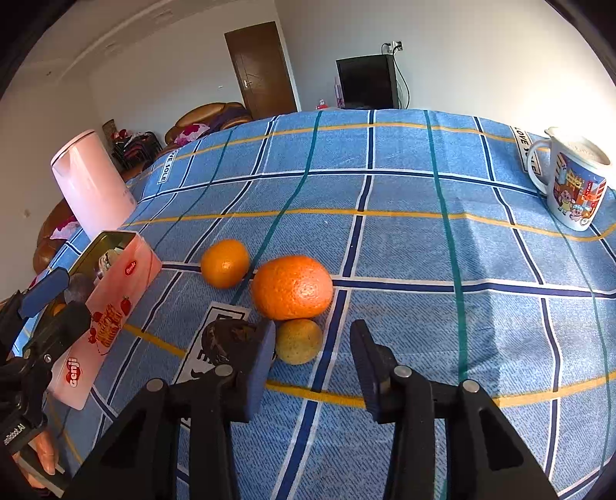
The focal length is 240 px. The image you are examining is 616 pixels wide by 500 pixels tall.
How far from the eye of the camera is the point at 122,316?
0.172 meters

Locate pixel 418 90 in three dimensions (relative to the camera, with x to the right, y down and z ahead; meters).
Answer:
(0.665, -1.075, 1.051)

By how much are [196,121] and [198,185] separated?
355.4 centimetres

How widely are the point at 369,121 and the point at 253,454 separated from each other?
1.173 ft

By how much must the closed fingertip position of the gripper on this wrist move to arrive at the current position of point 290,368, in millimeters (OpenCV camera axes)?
(-13, 23, -3)

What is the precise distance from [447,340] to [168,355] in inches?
7.38

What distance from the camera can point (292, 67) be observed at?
3.009 meters

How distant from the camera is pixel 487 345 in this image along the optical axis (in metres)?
0.102

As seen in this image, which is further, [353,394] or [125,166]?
[125,166]

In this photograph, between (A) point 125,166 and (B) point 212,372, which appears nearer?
(B) point 212,372

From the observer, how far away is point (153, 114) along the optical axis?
272.5cm

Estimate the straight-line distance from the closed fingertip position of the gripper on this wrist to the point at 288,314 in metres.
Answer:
0.017

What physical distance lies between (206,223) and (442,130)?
31.7 centimetres

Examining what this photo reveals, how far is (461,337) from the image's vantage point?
112 mm

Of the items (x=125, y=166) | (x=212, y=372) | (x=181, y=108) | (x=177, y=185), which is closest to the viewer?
(x=212, y=372)

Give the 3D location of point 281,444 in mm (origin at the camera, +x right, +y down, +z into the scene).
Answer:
(-15, 93, 96)

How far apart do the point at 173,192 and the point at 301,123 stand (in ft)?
0.804

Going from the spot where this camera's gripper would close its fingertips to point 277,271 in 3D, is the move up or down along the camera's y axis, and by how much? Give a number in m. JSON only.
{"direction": "up", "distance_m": 0.033}

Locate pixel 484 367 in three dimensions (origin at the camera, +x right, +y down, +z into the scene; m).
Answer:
(0.095, 0.056, 0.094)

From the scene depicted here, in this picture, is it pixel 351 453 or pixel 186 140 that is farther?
pixel 186 140

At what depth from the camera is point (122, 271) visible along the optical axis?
172 millimetres

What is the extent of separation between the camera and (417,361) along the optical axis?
0.111 metres

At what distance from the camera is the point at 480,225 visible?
0.544 feet

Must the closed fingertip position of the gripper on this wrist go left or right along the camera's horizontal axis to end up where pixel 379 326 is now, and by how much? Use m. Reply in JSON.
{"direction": "right", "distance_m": 0.039}

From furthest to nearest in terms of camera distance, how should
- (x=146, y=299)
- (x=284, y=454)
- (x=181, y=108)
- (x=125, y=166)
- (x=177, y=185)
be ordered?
(x=181, y=108) > (x=125, y=166) > (x=177, y=185) > (x=146, y=299) > (x=284, y=454)

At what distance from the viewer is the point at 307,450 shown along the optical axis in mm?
92

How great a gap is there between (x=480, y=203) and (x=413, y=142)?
0.117 m
